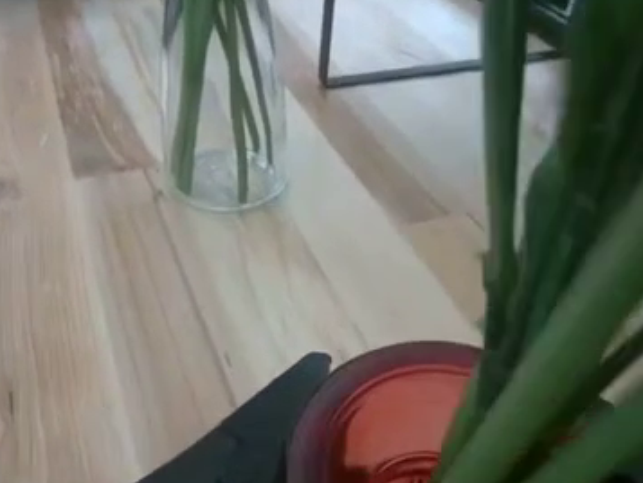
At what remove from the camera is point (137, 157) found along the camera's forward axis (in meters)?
0.306

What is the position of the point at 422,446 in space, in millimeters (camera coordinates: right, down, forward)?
(16, 32, 90)

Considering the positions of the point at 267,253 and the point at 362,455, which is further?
the point at 267,253

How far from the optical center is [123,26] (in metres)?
0.428

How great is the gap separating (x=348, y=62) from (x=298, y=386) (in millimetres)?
353

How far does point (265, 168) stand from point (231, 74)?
0.045 m

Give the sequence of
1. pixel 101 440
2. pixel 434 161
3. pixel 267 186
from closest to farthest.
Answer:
pixel 101 440 → pixel 267 186 → pixel 434 161

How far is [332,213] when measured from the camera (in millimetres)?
280

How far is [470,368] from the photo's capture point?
0.086 meters

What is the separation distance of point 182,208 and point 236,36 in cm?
8.0

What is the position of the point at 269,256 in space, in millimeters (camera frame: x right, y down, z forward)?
(-22, 7, 254)

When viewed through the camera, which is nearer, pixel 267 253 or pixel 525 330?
pixel 525 330

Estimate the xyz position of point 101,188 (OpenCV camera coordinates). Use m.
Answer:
(-0.104, -0.025, 0.285)

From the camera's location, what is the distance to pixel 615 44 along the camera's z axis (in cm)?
5.0

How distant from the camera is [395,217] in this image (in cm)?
28.0

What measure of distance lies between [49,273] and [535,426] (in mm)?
224

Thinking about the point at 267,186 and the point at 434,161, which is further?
the point at 434,161

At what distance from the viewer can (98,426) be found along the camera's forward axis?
190 millimetres

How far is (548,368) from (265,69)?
229 mm

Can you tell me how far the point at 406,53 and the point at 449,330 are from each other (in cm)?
26.3

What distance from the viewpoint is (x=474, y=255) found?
0.864 ft

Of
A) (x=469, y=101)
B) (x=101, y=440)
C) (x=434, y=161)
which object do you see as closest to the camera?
(x=101, y=440)

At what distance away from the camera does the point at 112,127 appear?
32.6cm
